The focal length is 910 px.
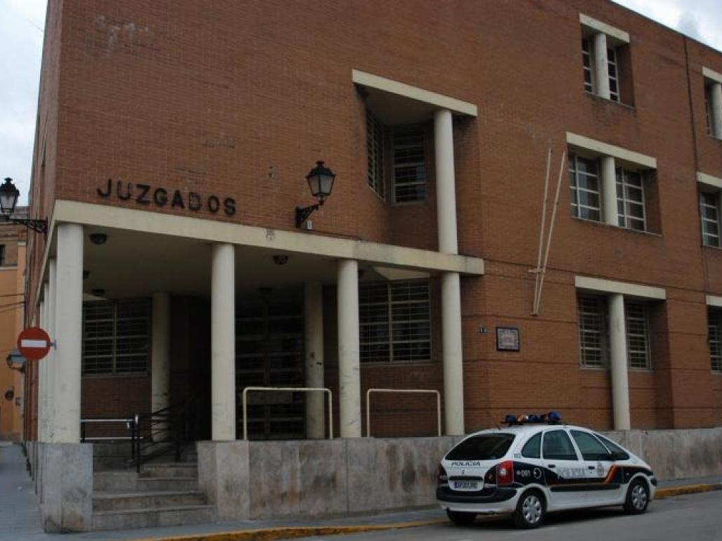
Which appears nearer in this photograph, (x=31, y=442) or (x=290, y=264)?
(x=290, y=264)

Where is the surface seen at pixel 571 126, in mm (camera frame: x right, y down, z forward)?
(4772, -3279, 20728)

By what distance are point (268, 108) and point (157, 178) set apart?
8.15 feet

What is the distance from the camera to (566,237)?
1999 centimetres

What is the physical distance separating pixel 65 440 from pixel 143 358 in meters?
7.96

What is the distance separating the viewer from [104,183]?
13555mm

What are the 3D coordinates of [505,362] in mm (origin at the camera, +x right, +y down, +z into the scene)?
(2846, 1817, 17943)

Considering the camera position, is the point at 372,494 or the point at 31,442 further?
the point at 31,442

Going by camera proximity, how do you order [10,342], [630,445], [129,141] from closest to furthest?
1. [129,141]
2. [630,445]
3. [10,342]

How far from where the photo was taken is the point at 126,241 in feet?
47.8

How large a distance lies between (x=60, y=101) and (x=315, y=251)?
4754mm

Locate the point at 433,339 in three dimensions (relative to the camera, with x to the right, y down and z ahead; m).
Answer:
(1.45, 1.38, 18.24)

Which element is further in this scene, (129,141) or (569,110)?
(569,110)

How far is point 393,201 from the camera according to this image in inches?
759

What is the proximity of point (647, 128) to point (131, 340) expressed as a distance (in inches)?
533

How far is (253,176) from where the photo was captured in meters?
15.1

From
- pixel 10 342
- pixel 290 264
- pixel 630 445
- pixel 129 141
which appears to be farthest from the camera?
pixel 10 342

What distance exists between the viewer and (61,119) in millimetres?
13390

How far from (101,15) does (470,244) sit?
821 centimetres

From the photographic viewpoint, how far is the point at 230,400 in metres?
14.1

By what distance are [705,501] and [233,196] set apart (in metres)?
10.4

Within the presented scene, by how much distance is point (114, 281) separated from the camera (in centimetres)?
1858

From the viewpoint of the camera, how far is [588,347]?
20916 mm
